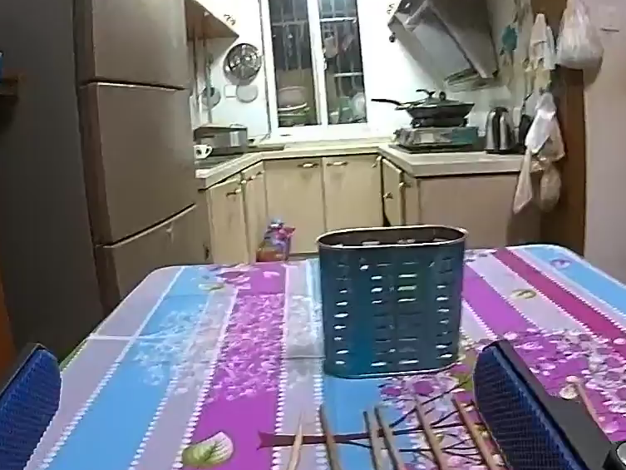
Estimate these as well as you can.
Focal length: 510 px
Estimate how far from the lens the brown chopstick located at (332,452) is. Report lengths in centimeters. Roughly 37.4 cm from the viewpoint.
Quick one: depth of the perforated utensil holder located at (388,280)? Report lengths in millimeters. It's 478 mm away.
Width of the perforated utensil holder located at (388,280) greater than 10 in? nope
